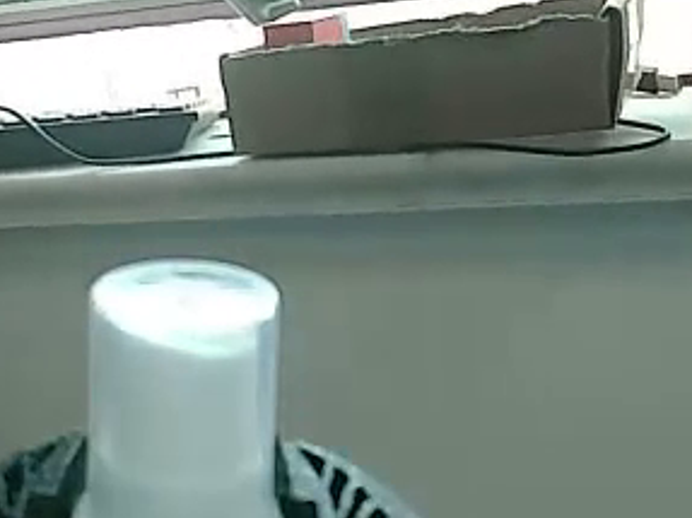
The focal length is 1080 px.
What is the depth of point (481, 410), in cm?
55.3
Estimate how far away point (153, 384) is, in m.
0.11
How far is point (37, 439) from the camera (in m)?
0.65
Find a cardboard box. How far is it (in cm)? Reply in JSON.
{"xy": [526, 71], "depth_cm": 46.1}
